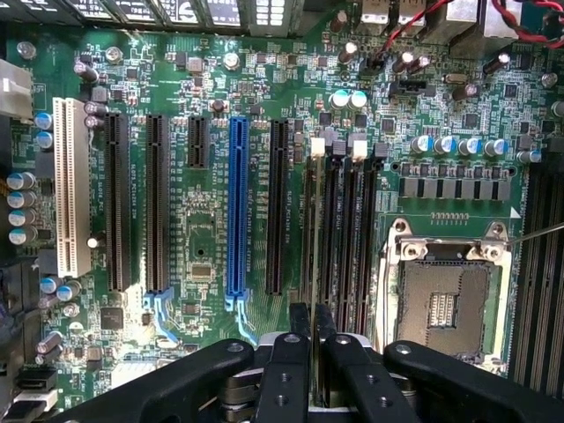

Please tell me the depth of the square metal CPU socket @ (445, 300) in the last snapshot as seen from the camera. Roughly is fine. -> 19 centimeters.
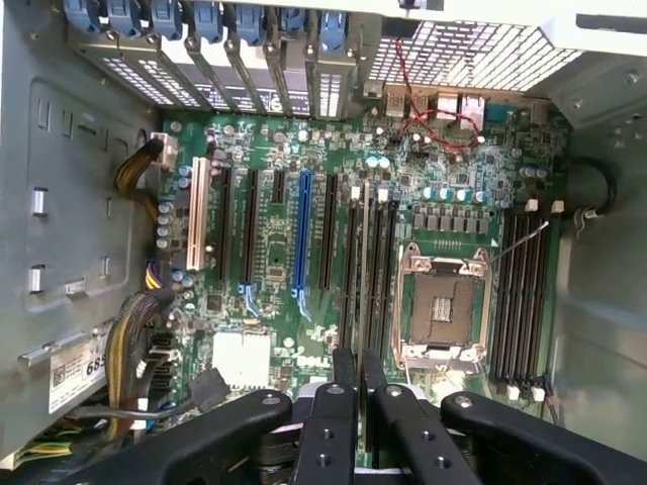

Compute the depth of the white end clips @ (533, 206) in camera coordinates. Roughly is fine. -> 30 centimeters.
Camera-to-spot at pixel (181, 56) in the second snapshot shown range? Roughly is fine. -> 21 centimeters.
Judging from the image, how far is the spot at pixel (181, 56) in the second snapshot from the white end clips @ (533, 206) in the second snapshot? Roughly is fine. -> 26 centimeters.
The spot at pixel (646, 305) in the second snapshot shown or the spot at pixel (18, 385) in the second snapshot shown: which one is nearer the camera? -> The spot at pixel (18, 385) in the second snapshot shown.
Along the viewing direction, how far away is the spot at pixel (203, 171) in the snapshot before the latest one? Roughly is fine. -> 18 centimeters.
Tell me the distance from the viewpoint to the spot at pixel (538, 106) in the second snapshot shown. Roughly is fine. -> 29 centimeters.
